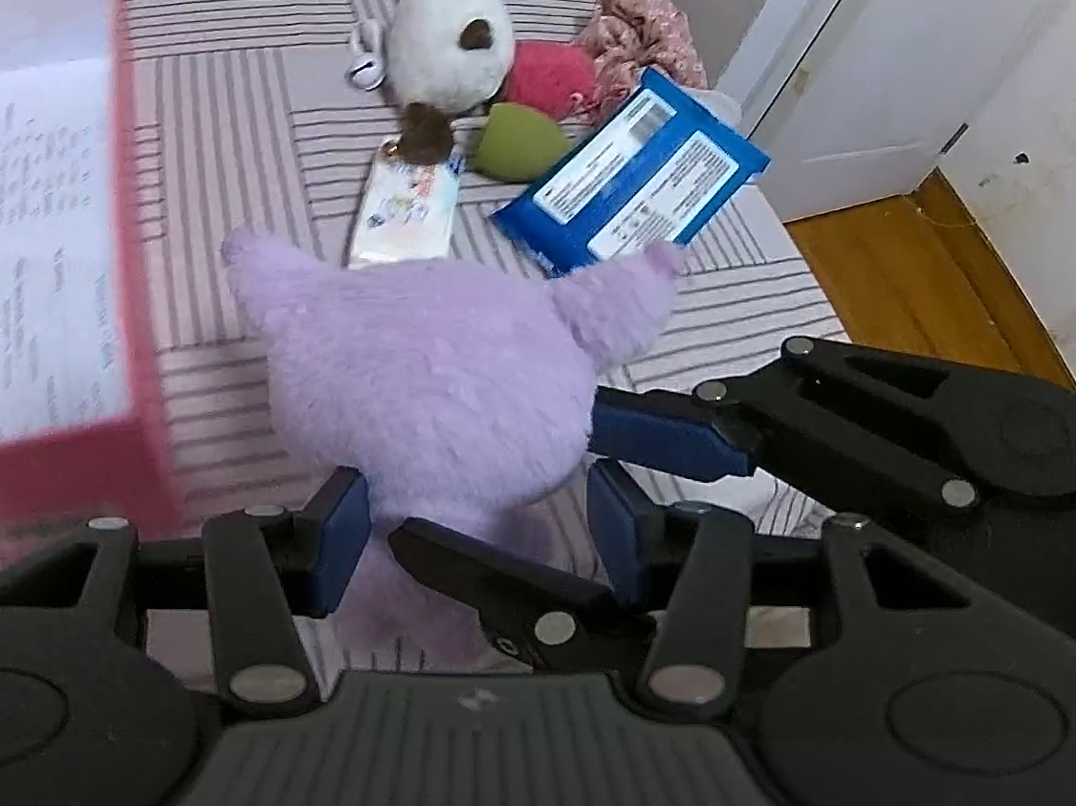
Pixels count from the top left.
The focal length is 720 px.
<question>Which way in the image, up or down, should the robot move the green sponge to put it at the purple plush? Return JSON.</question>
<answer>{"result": "down"}</answer>
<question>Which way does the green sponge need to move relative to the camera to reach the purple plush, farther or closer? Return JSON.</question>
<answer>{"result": "closer"}</answer>
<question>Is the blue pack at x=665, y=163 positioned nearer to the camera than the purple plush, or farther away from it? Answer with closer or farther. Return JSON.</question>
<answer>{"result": "farther"}</answer>
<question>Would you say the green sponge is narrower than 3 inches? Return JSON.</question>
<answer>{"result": true}</answer>
